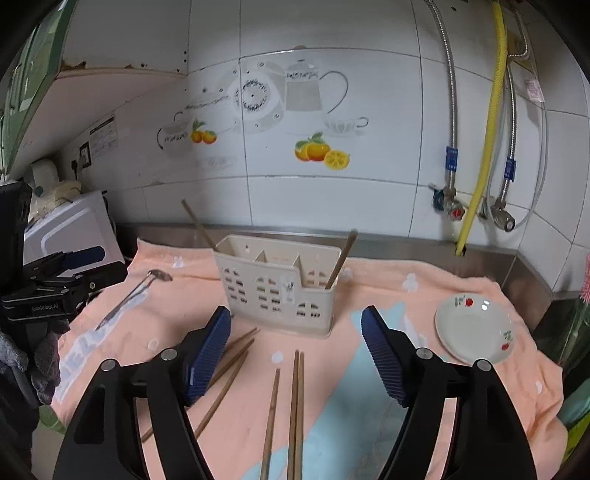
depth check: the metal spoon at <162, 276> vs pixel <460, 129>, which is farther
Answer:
metal spoon at <162, 276>
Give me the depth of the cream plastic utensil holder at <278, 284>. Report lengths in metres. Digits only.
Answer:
0.322
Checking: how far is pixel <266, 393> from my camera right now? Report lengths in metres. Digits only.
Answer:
0.275
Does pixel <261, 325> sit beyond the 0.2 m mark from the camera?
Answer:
Yes
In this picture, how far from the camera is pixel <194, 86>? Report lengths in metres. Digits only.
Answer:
0.344
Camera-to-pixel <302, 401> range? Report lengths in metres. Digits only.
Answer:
0.264
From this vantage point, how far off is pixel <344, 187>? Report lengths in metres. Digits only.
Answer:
0.403
